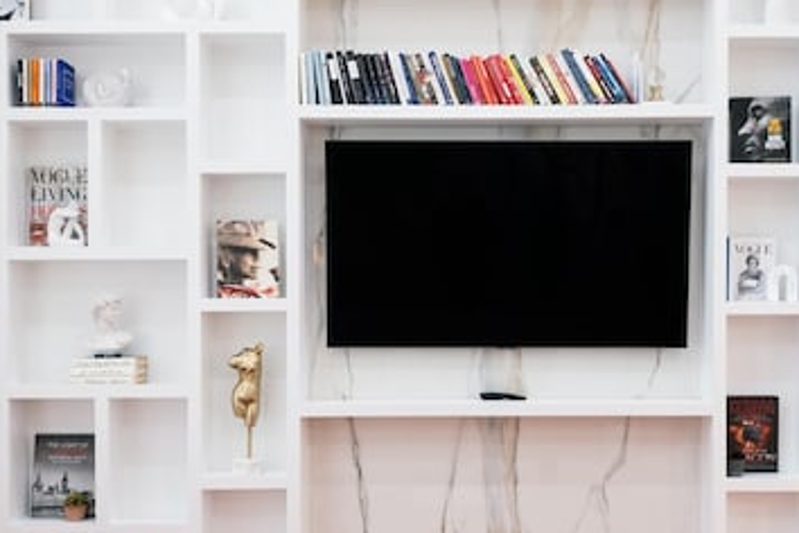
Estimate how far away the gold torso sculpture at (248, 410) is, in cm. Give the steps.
Endpoints: (251, 344), (247, 461)
True span ≈ 37.2 cm
Span in the image = sqrt((251 - 247)^2 + (461 - 344)^2) = 117 px
Focal length ≈ 1090 px
Distance from the camera = focal length * true span / span in the image = 1090 * 37.2 / 117 = 346.6 cm
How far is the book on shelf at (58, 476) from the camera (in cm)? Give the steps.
Endpoints: (58, 432), (58, 517)
True span ≈ 27.9 cm
Span in the image = 517 - 432 = 85 px
Distance from the camera = focal length * true span / span in the image = 1090 * 27.9 / 85 = 357.8 cm
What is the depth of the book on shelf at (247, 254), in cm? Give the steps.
Endpoints: (247, 219), (247, 298)
True span ≈ 25.6 cm
Span in the image = 298 - 219 = 79 px
Distance from the camera = focal length * true span / span in the image = 1090 * 25.6 / 79 = 353.2 cm
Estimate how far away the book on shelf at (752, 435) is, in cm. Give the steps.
Endpoints: (753, 395), (752, 473)
True span ≈ 25.5 cm
Span in the image = sqrt((753 - 752)^2 + (473 - 395)^2) = 78 px
Distance from the camera = focal length * true span / span in the image = 1090 * 25.5 / 78 = 356.3 cm
